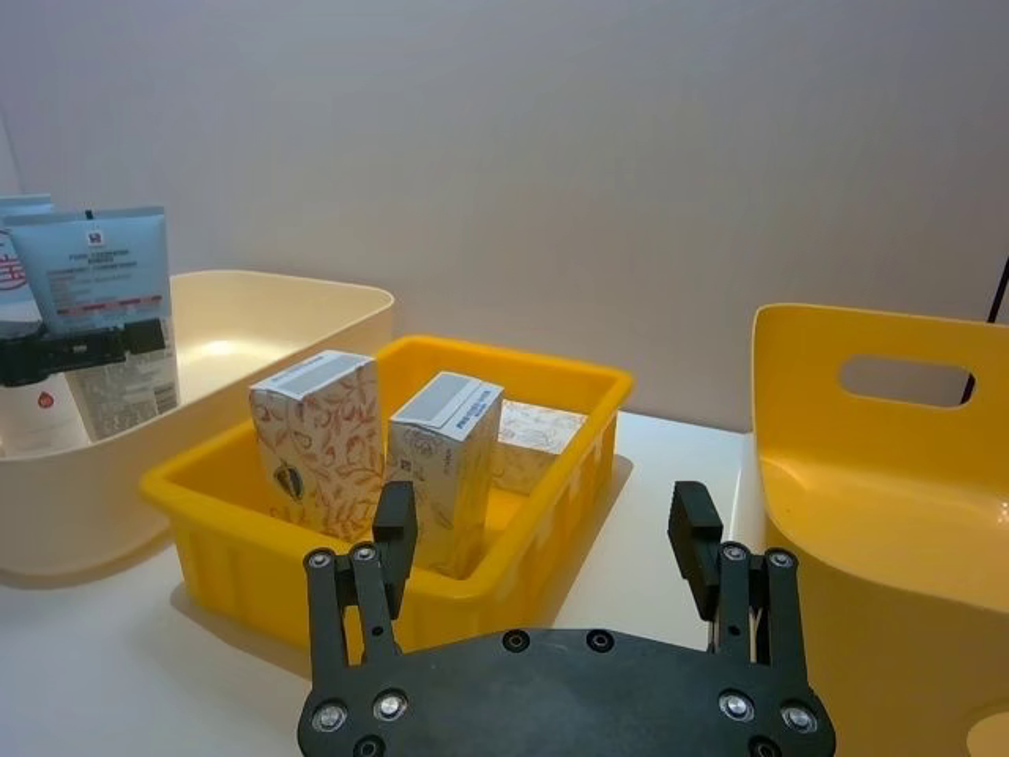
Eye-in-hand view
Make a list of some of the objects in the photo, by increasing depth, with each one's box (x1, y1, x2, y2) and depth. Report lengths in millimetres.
1. small patterned box: [386, 372, 501, 579], 264 mm
2. yellow plastic basket: [142, 337, 632, 650], 271 mm
3. cream plastic bin: [0, 271, 394, 576], 304 mm
4. small patterned box: [249, 350, 383, 541], 307 mm
5. blue squeeze tube: [9, 208, 178, 440], 344 mm
6. small patterned box: [492, 401, 586, 495], 396 mm
7. yellow bin with handle: [752, 304, 1009, 757], 398 mm

